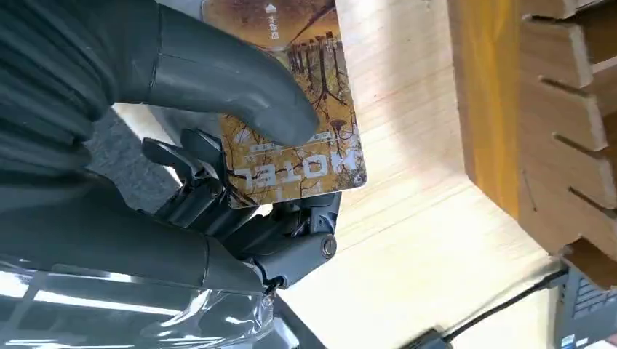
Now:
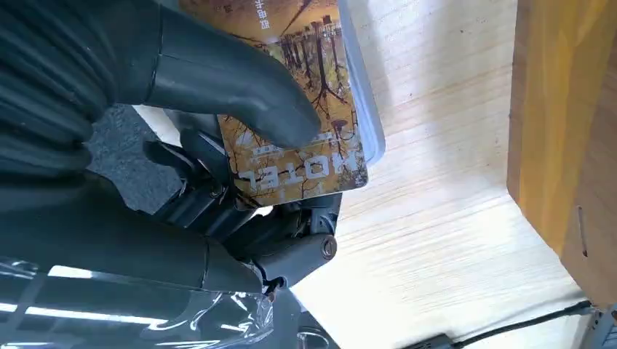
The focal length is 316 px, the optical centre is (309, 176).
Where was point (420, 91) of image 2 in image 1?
[383, 92]
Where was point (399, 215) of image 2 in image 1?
[378, 209]
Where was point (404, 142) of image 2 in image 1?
[376, 138]
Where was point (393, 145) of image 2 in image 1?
[368, 141]
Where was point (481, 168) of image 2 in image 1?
[442, 157]
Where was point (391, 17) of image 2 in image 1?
[351, 31]
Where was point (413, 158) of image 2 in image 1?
[384, 153]
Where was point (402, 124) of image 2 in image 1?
[373, 122]
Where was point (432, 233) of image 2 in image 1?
[409, 224]
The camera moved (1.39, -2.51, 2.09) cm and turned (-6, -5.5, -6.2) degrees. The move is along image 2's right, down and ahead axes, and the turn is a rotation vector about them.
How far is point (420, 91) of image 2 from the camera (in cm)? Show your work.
Same point in image 1: (383, 92)
Lens distortion: small
Corrected for the turn = (383, 92) rotated by (6, 5.5, 6.2) degrees = (430, 63)
Parallax in y = 63 − 91 = -28 px
Pixels from centre = 63 − 176 = -113 px
Depth = (focal length × move down − pixels from centre × move ahead) ÷ parallax = (316 × (-2.51) − (-113) × 2.09) ÷ (-28) = (-793.16 − (-236.17)) ÷ (-28) = -556.99 ÷ (-28) = 19.9 cm
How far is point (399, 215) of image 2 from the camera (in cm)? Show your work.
Same point in image 1: (378, 209)
Lens distortion: small
Corrected for the turn = (378, 209) rotated by (6, 5.5, 6.2) degrees = (408, 185)
Parallax in y = 185 − 215 = -30 px
Pixels from centre = 185 − 176 = 9 px
Depth = (focal length × move down − pixels from centre × move ahead) ÷ parallax = (316 × (-2.51) − 9 × 2.09) ÷ (-30) = (-793.16 − 18.81) ÷ (-30) = -811.97 ÷ (-30) = 27.1 cm
